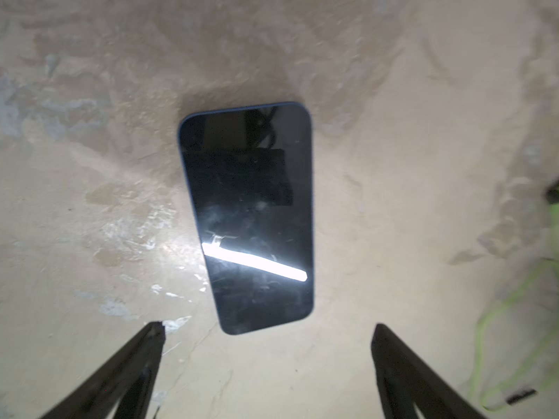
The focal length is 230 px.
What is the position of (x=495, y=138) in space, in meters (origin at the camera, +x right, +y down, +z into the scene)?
(0.150, -0.047, 0.166)

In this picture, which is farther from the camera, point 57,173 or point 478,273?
point 478,273

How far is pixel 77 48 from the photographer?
10.3 cm

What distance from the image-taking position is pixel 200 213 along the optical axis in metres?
0.14

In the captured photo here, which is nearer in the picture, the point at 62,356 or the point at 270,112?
the point at 270,112

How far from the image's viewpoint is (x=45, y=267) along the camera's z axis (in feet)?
0.44

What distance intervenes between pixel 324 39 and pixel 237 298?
0.514 feet

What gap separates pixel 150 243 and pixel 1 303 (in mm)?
94

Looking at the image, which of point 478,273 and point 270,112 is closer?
point 270,112

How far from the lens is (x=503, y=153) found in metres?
0.17

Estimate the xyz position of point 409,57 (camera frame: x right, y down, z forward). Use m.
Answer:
(0.074, -0.082, 0.134)

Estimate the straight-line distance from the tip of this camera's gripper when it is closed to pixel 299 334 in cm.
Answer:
11.2

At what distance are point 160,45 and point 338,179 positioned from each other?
0.12 m

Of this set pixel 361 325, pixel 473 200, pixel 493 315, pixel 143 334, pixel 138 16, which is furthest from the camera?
pixel 493 315

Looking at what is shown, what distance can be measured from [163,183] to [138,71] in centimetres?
5.3

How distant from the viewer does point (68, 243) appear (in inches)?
5.24

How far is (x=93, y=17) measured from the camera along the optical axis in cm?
10.0

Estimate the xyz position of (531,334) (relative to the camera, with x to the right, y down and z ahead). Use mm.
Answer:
(277, 129, 268)

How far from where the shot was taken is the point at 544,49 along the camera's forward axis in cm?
14.9

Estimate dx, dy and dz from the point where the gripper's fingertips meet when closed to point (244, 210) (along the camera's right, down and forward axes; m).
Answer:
(-0.019, -0.048, 0.044)

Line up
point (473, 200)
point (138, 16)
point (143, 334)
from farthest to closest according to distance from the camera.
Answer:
point (473, 200) > point (138, 16) > point (143, 334)

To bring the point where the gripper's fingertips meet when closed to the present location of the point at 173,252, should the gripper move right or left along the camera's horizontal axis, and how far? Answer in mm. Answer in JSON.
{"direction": "left", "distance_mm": 65}

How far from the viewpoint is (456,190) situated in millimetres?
176

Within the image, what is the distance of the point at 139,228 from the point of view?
138 millimetres

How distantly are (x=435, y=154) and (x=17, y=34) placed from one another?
232 millimetres

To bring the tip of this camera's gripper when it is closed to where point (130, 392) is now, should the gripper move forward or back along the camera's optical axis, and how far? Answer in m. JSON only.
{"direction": "back", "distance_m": 0.018}

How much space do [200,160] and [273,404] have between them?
220 millimetres
